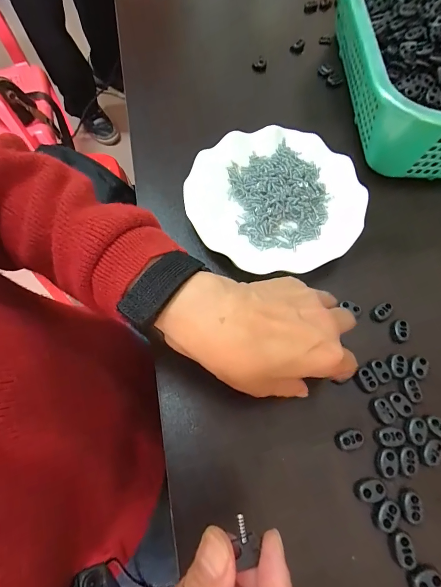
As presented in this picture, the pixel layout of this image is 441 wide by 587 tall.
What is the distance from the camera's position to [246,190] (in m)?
0.35

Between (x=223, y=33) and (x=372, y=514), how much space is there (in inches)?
32.91

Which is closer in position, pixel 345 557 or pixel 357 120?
pixel 345 557

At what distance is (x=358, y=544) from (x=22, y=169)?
349mm

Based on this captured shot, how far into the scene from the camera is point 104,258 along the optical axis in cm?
18.4

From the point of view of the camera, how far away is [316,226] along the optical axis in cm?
32.8

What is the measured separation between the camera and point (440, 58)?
14.50 inches

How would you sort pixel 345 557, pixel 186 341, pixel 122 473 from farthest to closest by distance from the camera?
pixel 122 473 → pixel 345 557 → pixel 186 341

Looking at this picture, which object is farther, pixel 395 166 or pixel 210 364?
pixel 395 166

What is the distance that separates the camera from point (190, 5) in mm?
621

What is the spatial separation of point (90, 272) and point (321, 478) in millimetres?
227

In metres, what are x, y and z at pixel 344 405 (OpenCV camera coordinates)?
(0.104, 0.095, 0.268)

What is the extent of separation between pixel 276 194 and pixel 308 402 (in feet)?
0.68

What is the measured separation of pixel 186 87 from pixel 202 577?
0.89m

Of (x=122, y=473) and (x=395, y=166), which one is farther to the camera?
(x=395, y=166)

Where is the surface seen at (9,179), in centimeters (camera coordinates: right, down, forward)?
(-13.5, -7.3, 20.4)

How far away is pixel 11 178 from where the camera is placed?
20.5 centimetres

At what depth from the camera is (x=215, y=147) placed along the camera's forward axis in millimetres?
357

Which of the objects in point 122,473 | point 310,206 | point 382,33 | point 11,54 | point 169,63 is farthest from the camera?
point 11,54

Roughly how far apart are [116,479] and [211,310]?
0.582ft

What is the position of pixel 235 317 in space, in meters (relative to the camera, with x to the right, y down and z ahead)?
(0.008, 0.014, 0.181)

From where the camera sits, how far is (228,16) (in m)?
0.64

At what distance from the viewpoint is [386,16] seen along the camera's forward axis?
15.20 inches
